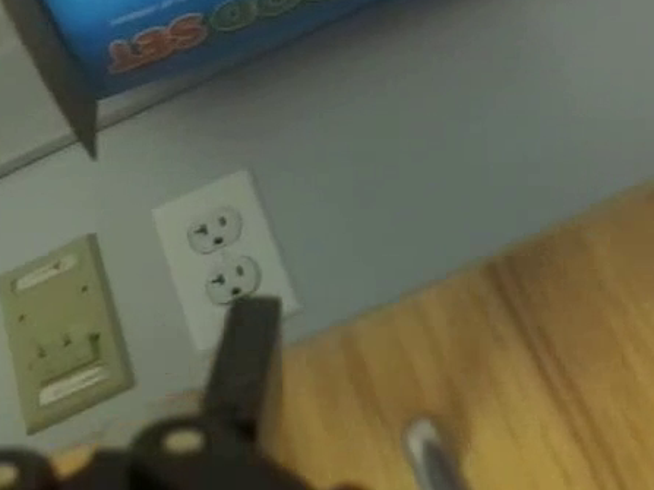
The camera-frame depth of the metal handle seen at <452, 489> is 172 millimeters.
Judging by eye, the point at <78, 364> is 658 millimeters from the camera.
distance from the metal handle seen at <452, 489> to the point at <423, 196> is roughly 477 millimeters
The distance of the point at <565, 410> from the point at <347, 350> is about 45 millimeters.
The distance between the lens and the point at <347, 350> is 220 millimeters.
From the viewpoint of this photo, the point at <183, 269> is 666 millimeters away.
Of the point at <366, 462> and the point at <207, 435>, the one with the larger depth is the point at <366, 462>.
